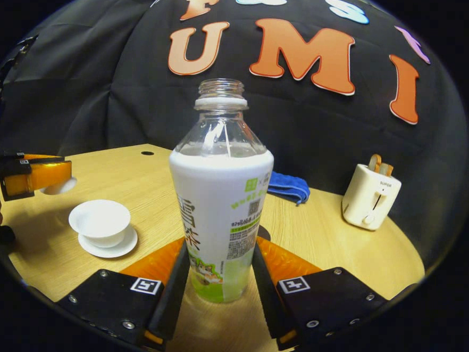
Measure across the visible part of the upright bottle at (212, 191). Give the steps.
Real span ≈ 5.1 cm
Edges: (178, 198), (269, 181)
Span in the image = sqrt((269 - 178)^2 + (198 - 181)^2) = 93 px
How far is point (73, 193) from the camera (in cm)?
32.0
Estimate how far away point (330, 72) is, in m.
0.380
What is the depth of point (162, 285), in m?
0.068
